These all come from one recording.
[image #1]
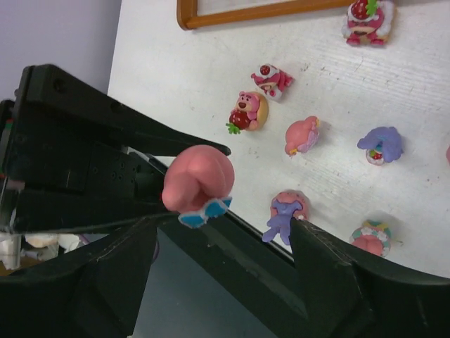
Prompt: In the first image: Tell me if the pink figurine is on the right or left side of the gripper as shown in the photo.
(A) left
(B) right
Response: B

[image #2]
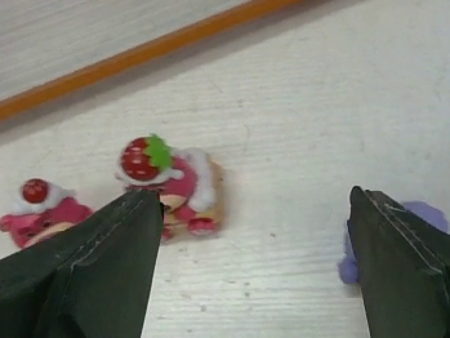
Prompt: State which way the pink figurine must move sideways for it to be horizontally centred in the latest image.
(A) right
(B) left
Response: A

